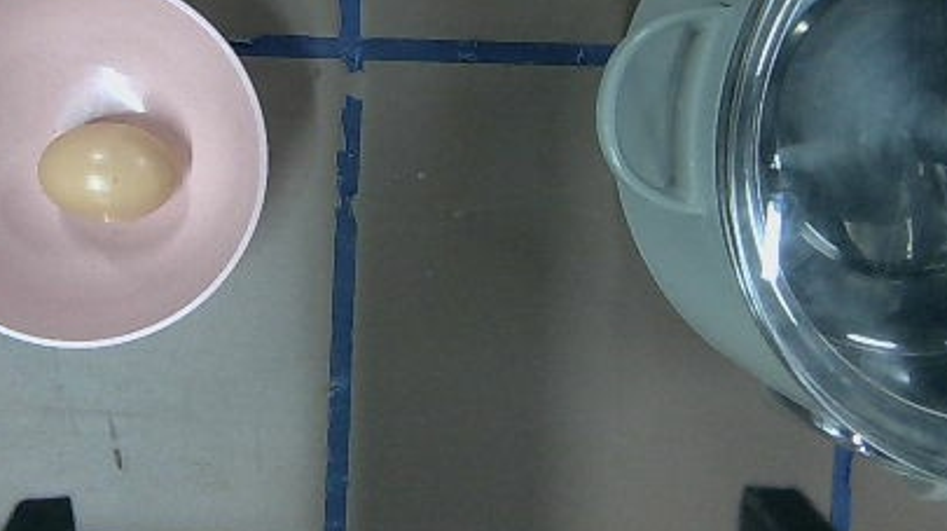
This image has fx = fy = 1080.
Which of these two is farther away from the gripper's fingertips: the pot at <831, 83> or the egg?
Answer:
The pot
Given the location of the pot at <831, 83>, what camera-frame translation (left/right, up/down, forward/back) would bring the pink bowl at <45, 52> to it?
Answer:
Right: 13.0 inches, then down: 0.6 inches, then back: 0.9 inches
